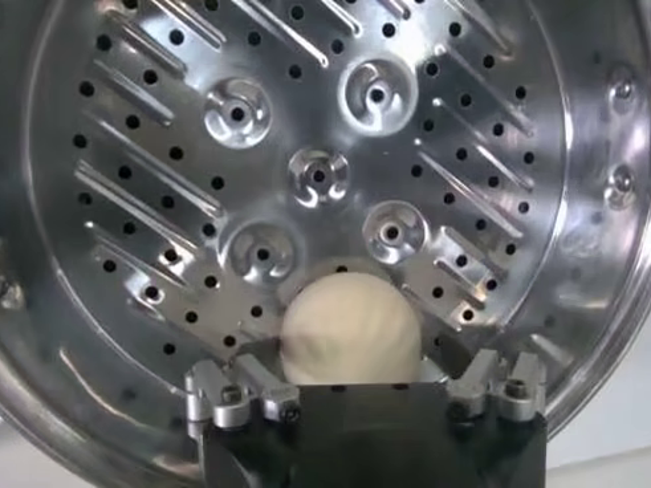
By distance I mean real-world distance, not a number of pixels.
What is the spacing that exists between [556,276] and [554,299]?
0.012 m

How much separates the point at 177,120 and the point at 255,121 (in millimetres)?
37

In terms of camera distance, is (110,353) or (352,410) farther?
(110,353)

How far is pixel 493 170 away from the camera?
0.229 metres

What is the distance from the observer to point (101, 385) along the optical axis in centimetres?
20.0

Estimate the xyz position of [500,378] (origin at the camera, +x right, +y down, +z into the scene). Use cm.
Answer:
(7.0, 5.4, 16.9)

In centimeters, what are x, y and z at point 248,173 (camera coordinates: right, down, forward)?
(-3.8, -3.5, 22.3)

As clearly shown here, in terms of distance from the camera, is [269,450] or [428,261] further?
[428,261]

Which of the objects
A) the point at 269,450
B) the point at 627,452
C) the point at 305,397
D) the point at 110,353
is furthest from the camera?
the point at 627,452

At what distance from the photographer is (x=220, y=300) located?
0.232m

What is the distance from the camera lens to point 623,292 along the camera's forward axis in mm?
190

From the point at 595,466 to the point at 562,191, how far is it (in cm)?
41.3

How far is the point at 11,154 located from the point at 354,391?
0.176m

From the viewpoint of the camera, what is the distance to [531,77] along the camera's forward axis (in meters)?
0.218

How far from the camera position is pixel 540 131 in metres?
0.221

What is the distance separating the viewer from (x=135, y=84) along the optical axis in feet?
0.694

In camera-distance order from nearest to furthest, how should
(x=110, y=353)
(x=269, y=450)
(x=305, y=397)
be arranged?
(x=269, y=450)
(x=305, y=397)
(x=110, y=353)

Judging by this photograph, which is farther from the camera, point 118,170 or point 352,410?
point 118,170

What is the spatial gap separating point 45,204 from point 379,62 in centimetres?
17.2

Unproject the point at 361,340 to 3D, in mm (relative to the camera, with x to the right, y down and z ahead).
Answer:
(19, 50, 226)

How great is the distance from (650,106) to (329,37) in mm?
148

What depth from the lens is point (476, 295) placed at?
238 mm

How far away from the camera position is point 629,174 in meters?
0.195
